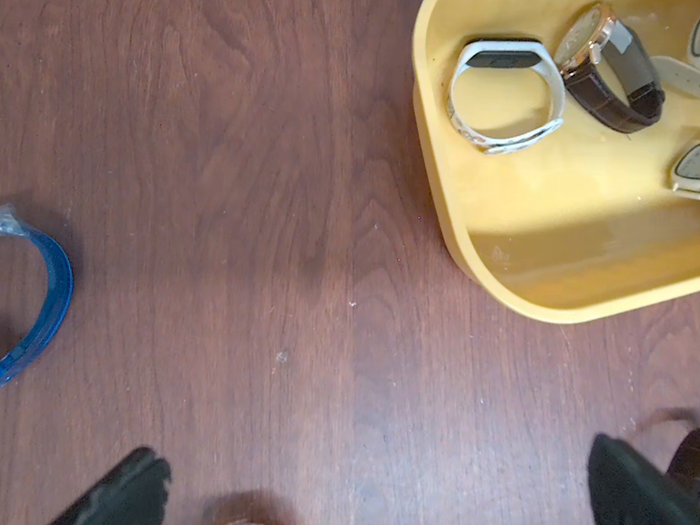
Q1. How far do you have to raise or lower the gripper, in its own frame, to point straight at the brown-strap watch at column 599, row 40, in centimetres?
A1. 4.9 up

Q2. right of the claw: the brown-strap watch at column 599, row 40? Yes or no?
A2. Yes

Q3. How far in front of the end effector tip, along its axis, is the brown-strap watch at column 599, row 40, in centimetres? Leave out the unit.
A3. 20.0

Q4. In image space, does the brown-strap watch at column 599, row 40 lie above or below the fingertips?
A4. Above

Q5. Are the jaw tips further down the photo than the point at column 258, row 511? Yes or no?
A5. No

